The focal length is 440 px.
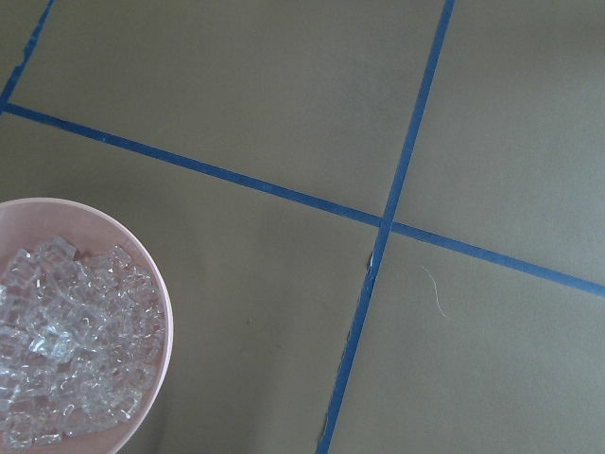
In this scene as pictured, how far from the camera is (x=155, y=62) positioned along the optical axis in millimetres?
448

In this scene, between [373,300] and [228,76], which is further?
[228,76]

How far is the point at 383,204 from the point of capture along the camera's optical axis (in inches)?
16.65

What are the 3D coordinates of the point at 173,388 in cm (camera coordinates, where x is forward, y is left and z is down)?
(38.5, 11.5, 14.3)

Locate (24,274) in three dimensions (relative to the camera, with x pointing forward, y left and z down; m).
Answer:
(0.364, 0.234, 0.041)

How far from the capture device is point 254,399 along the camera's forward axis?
38.5cm

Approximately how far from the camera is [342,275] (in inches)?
16.07

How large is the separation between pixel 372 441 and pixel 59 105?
437 millimetres

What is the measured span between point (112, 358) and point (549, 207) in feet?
1.372

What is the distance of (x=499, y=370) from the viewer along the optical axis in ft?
1.294

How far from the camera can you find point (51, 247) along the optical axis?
0.370 meters

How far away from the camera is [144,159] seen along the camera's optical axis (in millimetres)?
427

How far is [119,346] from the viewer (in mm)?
351

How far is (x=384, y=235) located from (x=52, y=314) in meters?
0.292

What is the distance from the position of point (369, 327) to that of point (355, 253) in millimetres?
70

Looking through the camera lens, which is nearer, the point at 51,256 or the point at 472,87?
the point at 51,256

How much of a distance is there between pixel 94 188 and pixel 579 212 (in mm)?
471

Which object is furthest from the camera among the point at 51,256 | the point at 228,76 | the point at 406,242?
the point at 228,76

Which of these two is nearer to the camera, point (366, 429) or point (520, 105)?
point (366, 429)

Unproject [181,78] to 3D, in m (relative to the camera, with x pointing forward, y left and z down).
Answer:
(0.445, 0.125, -0.149)

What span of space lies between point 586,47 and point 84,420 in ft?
1.953

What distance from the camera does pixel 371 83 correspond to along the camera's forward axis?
44.8 centimetres

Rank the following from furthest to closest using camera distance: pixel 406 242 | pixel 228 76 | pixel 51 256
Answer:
pixel 228 76 > pixel 406 242 > pixel 51 256
